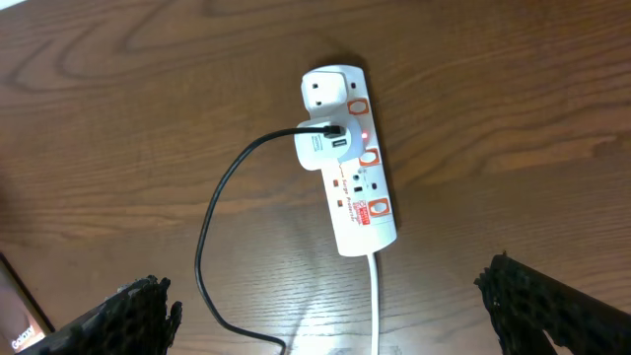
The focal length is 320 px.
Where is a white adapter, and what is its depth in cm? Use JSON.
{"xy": [345, 154], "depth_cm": 32.3}
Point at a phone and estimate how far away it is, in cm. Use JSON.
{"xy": [25, 325], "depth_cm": 48.2}
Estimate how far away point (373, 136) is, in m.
0.346
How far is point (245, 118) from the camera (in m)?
0.402
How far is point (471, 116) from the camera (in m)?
0.348
